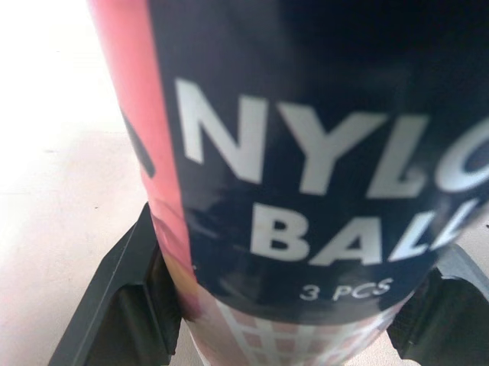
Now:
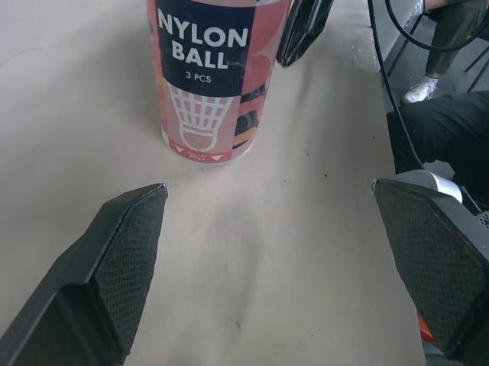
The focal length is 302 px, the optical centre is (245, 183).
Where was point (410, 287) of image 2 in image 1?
on the gripper
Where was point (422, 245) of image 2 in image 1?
on the gripper
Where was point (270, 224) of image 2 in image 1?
out of view
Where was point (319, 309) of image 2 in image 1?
out of view
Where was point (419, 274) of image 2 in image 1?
on the gripper
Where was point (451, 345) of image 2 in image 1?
on the gripper
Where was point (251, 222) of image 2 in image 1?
out of view
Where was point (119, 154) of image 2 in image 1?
out of view
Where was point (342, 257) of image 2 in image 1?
out of view
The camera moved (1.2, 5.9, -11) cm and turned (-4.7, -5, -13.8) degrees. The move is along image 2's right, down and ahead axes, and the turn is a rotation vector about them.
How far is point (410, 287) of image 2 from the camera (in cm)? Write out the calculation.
Match in image 1: it moves with the camera, so can't triangulate
Depth by eye: about 7.9 cm
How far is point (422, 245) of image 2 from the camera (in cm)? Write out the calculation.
Match in image 1: it moves with the camera, so can't triangulate
Depth by eye: about 7.4 cm
